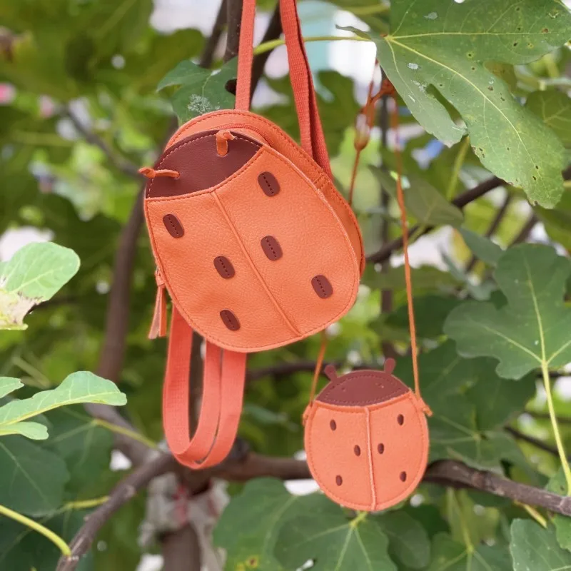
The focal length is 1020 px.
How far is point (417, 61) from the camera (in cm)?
98.9
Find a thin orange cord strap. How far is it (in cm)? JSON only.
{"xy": [404, 245], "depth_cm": 105.0}
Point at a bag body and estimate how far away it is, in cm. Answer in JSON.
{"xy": [251, 235], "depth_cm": 91.2}
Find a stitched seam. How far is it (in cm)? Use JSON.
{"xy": [253, 266], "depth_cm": 92.3}
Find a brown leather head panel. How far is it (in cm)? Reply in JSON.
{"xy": [200, 163], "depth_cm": 89.4}
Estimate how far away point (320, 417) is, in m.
1.023
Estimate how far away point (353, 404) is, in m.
1.008
